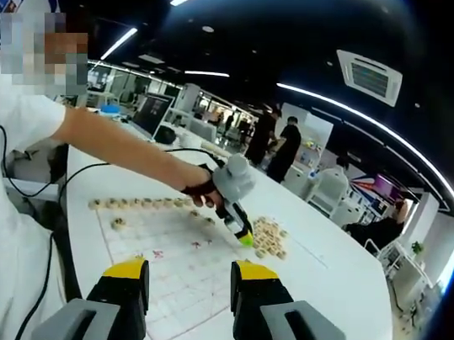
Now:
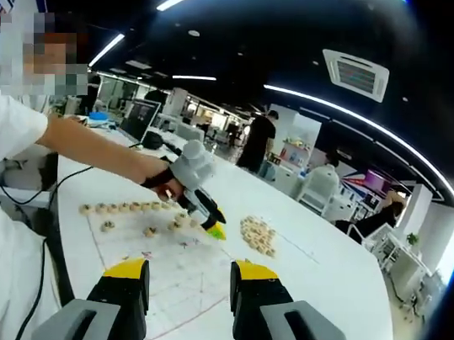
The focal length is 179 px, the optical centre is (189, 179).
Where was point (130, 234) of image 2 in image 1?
[142, 232]
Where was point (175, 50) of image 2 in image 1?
[188, 46]
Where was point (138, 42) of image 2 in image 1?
[151, 37]
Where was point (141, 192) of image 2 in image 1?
[155, 188]
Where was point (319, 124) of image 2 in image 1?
[331, 125]
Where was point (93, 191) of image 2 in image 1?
[103, 185]
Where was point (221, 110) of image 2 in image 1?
[234, 107]
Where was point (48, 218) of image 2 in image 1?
[56, 211]
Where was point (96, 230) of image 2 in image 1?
[106, 226]
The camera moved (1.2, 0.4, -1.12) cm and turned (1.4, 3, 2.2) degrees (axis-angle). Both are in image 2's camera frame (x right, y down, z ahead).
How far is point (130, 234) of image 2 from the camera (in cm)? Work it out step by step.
In image 1: (142, 232)
Lens distortion: small
Corrected for the turn = (142, 232) rotated by (-1.4, -3, -2.2) degrees = (134, 240)
Parallax in y = 240 - 234 = 6 px, too small to triangulate
Depth by eye ≈ 32.8 cm
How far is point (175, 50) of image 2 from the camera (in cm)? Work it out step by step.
In image 1: (188, 46)
Lens distortion: too large to triangulate
Depth by eye ≈ 343.6 cm
